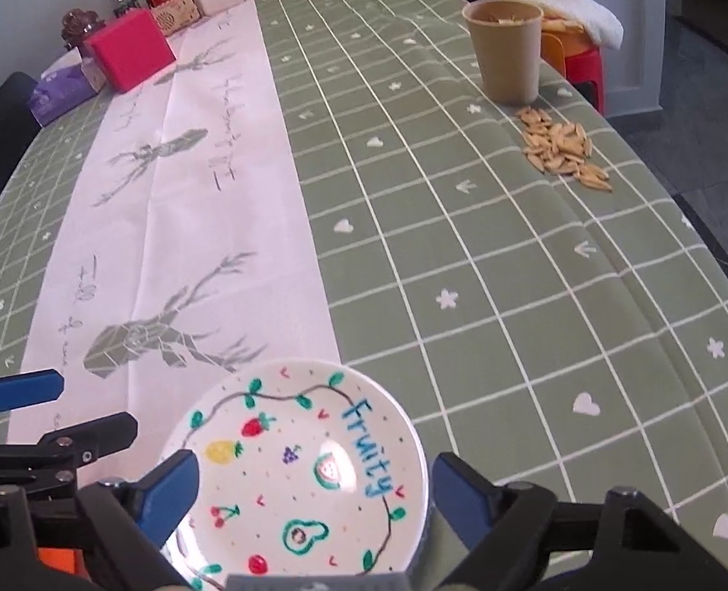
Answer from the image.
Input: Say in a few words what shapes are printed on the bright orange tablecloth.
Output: The tablecloth is green, with hearts and flowers.
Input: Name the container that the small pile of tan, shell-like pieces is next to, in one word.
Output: Cup
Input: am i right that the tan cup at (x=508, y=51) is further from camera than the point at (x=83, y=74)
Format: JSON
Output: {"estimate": false}
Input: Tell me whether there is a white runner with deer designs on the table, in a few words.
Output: Yes, there is.
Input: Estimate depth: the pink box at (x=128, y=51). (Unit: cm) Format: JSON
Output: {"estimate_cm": 69}
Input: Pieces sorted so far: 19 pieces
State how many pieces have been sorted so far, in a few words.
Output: 19 pieces
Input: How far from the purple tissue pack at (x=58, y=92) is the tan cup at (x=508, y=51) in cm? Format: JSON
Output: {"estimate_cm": 84}
